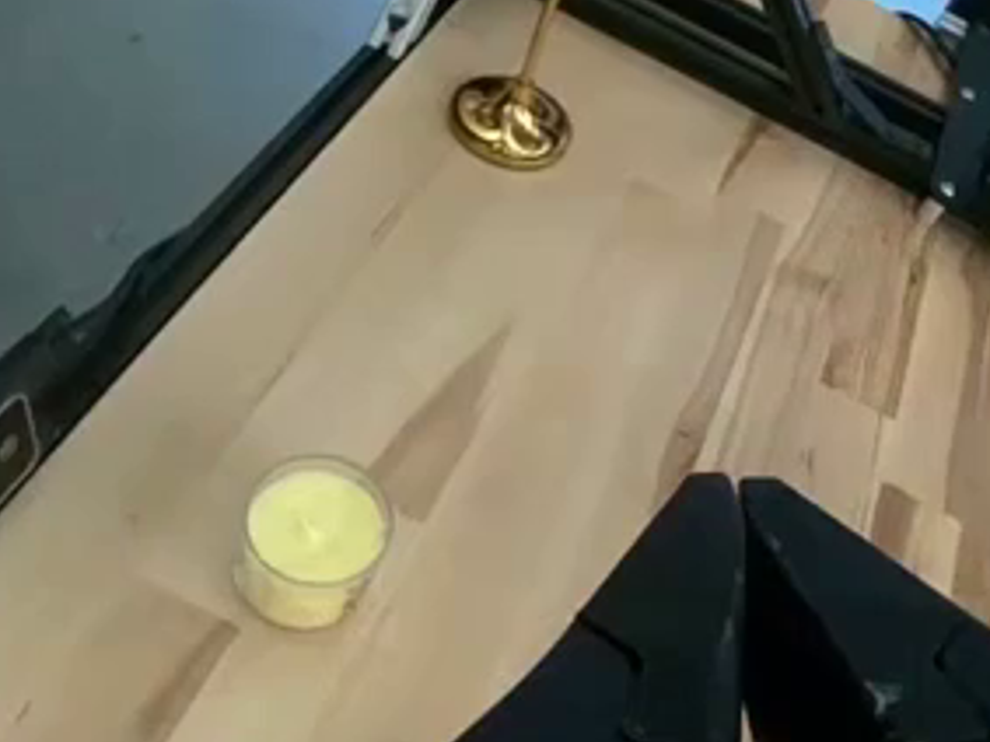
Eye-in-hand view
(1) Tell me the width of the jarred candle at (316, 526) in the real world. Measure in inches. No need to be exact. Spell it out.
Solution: Two inches.
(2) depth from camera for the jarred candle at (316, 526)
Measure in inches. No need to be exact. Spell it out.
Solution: Sixteen inches.
